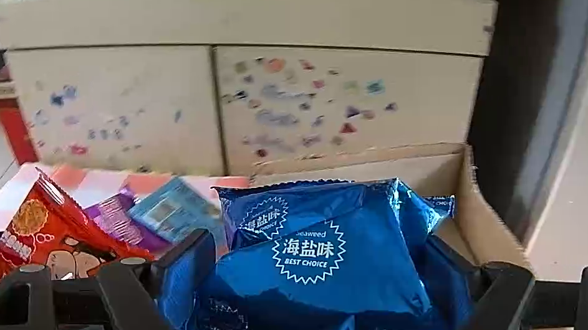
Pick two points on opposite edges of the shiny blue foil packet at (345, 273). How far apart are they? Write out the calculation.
True span ≈ 5.3 cm
Edge pixels: (212, 270), (419, 275)
Apparent span = √((419 − 212)² + (275 − 270)²) = 207 px
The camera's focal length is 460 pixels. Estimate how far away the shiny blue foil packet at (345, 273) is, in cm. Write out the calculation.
Depth = focal length × true span / apparent span = 460 × 5.3 / 207 = 11.8 cm
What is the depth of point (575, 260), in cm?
44.2
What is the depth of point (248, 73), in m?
0.452
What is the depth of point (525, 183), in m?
0.499
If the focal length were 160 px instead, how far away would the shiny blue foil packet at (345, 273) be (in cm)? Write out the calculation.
Depth = focal length × true span / apparent span = 160 × 5.3 / 207 = 4.1 cm
